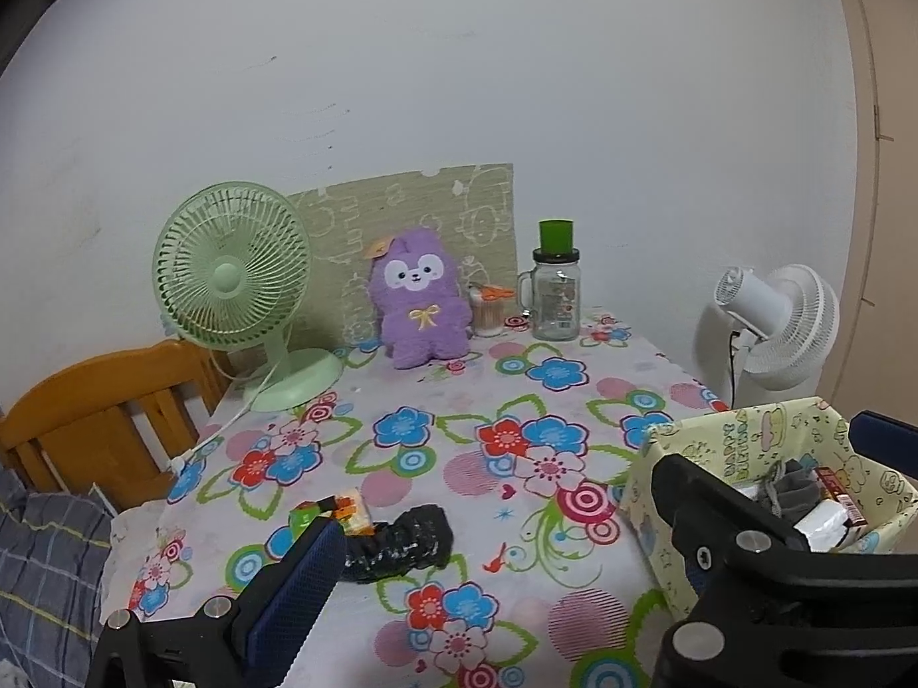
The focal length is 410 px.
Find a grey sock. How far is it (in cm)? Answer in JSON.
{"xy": [792, 492], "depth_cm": 27.1}
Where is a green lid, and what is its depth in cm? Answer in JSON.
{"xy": [556, 235], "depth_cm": 56.6}
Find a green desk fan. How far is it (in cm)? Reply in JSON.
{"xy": [233, 286], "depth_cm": 37.8}
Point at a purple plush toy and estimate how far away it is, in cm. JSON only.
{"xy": [419, 302], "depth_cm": 57.2}
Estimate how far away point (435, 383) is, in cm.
55.3
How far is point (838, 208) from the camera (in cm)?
81.4
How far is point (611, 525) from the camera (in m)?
0.333
